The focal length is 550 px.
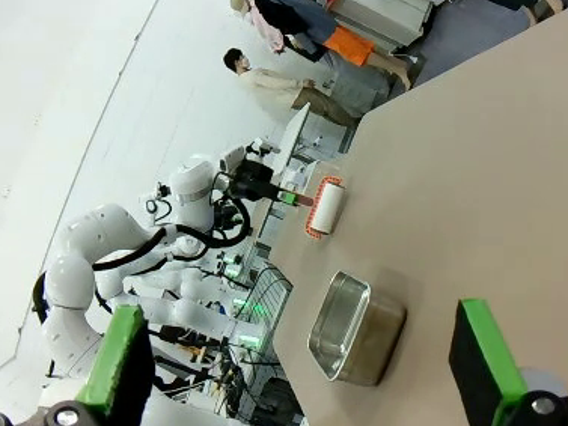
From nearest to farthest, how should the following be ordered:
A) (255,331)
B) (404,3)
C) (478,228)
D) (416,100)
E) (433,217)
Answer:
1. (478,228)
2. (433,217)
3. (416,100)
4. (255,331)
5. (404,3)

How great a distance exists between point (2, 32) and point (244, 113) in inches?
88.67

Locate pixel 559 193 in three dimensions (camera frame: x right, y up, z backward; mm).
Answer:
(236, 14, -429)

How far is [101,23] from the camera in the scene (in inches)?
168.20

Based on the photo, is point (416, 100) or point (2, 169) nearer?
point (416, 100)

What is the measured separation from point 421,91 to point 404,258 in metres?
0.355

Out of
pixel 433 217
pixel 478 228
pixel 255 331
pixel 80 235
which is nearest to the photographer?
pixel 478 228

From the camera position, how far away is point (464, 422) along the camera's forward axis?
0.429m

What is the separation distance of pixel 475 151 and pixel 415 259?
0.157 m

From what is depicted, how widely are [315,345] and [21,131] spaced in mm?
4203

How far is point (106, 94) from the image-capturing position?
436.9 centimetres

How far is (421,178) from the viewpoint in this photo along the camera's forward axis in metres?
0.763

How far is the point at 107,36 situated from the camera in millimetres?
4301

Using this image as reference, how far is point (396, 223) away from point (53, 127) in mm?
4148

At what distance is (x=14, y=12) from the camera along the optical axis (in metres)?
4.038

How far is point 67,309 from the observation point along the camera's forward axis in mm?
1088

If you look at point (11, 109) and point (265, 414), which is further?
point (11, 109)

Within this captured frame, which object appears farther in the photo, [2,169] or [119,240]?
[2,169]

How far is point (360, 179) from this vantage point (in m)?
1.091

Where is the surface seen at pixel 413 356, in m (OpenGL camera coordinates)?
(0.140, -0.159, -0.577)

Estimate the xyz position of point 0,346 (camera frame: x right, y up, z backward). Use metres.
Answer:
(-2.517, -1.223, -4.343)

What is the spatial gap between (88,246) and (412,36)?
3.783 meters

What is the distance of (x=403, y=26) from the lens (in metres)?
4.195
